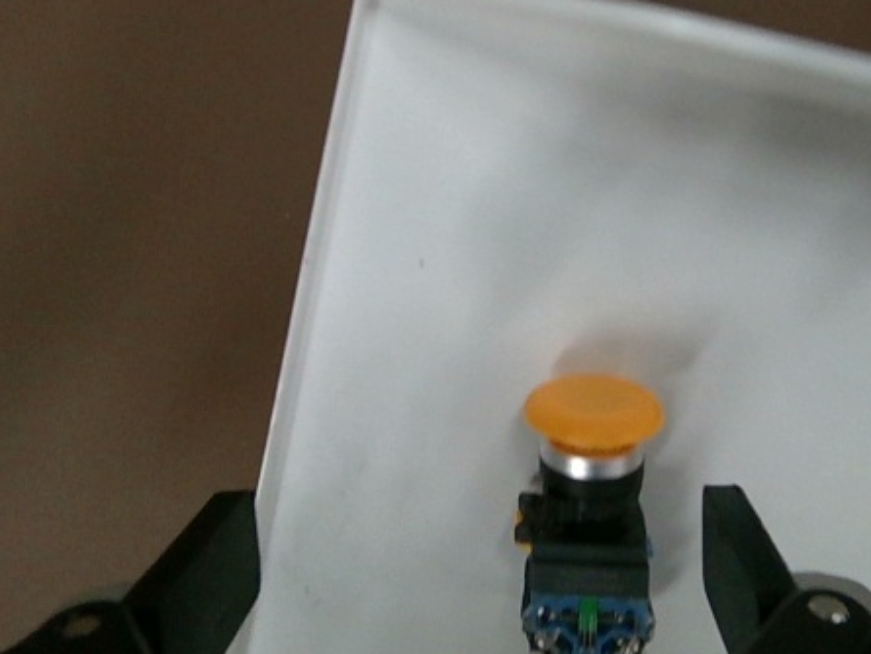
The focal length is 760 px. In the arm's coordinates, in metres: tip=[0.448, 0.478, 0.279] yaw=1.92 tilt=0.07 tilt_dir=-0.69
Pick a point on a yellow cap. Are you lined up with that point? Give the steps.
Yellow cap: pixel (594, 414)
Spot straight below the gripper: (512, 368)
Gap right in the picture ≈ 0.027 m
Gap up in the picture ≈ -0.005 m
Picture right, in the arm's axes = (cos(yaw), sin(yaw)) = (cos(1.92), sin(1.92)) = (-0.342, 0.940)
Picture up, in the arm's axes = (-sin(yaw), cos(yaw)) = (-0.940, -0.342)
Move = gap right · picture right + gap up · picture up = 0.027 · (-0.342, 0.940) + (-0.005) · (-0.940, -0.342) = (-0.005, 0.027) m
New position = tip + move = (0.448, 0.478) + (-0.005, 0.027) = (0.443, 0.505) m
Length of the move = √((-0.005)² + 0.027²) = 0.027 m
Lined up (within 0.02 m)? 0.027 ≥ 0.02, so no
